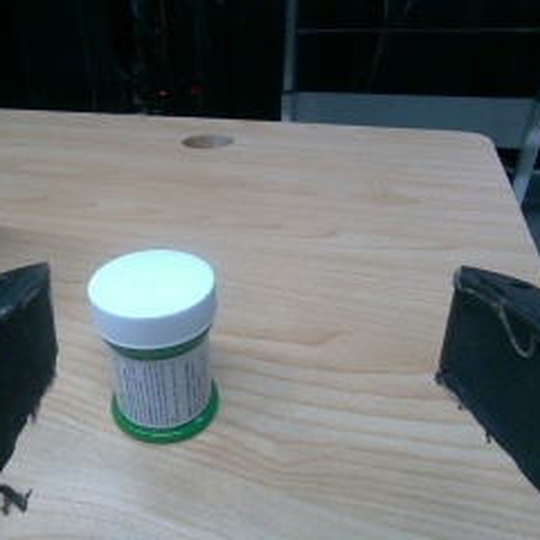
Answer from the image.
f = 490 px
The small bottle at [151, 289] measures 3 cm across.
